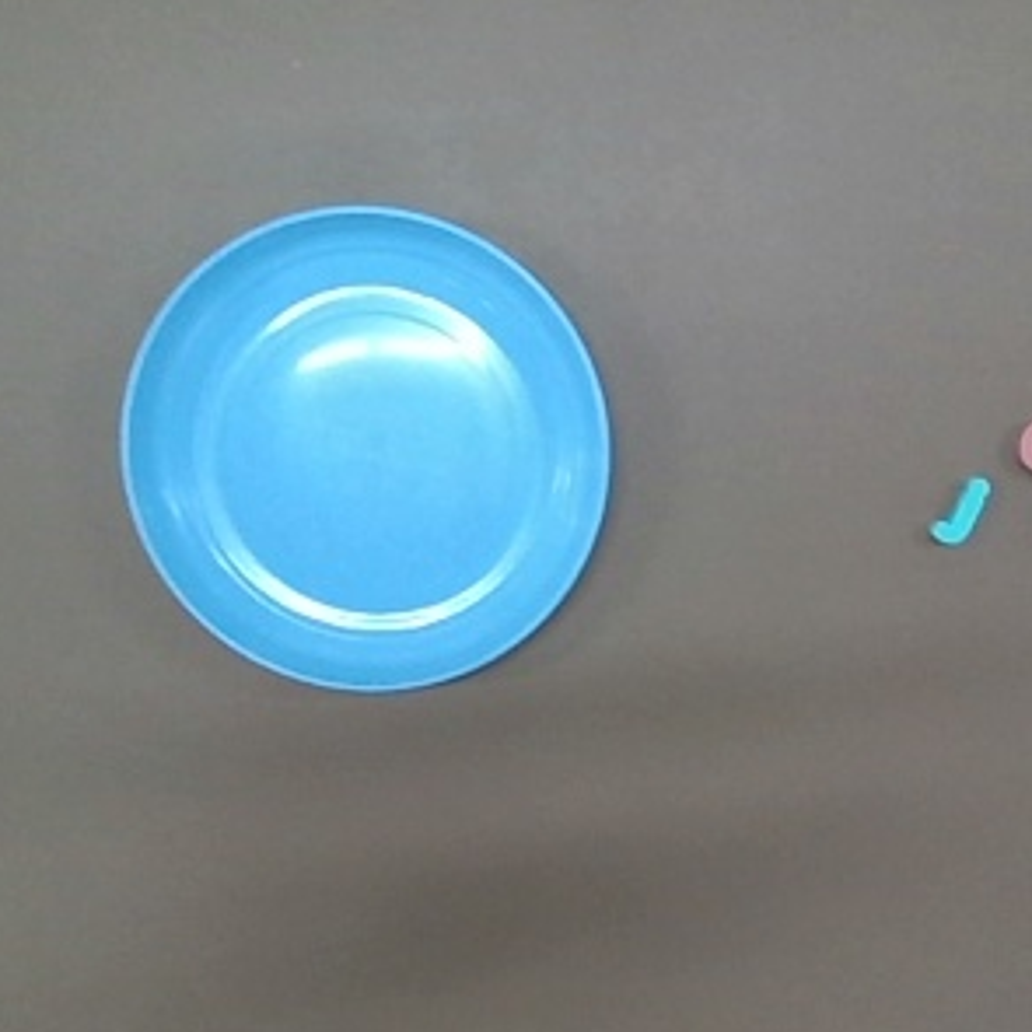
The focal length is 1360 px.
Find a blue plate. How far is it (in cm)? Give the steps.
Position in the image: (362, 439)
Edges: (124, 449), (606, 449)
Size in the image = 606 - 124 = 482 px
Real size ≈ 19.6 cm
Depth = focal length × real size / size in the image = 1360 × 19.6 / 482 = 55.3 cm
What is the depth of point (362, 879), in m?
0.607
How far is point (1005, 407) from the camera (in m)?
0.598
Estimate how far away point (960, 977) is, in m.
0.639
